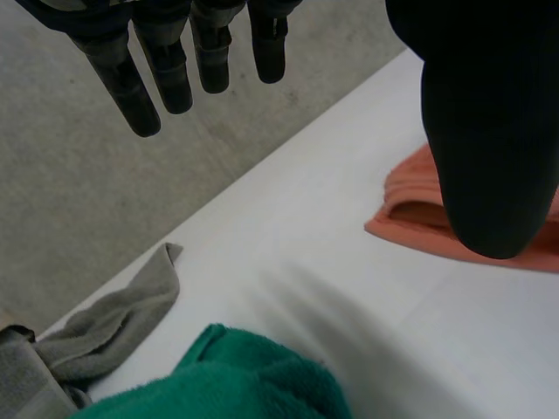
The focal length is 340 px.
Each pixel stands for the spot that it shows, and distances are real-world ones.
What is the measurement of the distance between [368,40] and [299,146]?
1.143 ft

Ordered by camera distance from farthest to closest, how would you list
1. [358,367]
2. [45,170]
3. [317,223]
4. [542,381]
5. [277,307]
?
1. [45,170]
2. [317,223]
3. [277,307]
4. [358,367]
5. [542,381]

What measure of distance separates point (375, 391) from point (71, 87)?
64.0 centimetres

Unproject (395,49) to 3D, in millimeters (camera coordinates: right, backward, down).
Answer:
(287, -852, -409)

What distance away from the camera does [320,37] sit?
0.759 metres

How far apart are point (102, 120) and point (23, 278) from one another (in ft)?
1.035

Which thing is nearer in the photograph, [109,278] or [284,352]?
[284,352]

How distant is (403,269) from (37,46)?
2.101ft

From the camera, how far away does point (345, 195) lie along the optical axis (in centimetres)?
42.8

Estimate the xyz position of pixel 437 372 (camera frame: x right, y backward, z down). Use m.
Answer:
(0.094, -0.205, 0.096)

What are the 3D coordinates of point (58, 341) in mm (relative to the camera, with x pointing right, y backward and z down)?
(-251, -385, 147)

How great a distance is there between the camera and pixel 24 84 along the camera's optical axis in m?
0.549

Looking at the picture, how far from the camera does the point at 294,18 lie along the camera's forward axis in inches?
28.52

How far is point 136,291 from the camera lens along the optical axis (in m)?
0.475

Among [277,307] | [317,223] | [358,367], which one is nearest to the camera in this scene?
[358,367]

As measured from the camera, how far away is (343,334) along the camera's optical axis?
26.3cm

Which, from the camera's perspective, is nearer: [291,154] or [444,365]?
[444,365]

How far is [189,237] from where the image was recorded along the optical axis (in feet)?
2.012

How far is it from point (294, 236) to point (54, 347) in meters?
0.293

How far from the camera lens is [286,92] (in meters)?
0.750

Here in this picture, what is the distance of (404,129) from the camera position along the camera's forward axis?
49.0 centimetres

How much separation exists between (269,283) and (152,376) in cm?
14.9

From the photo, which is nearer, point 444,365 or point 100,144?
point 444,365
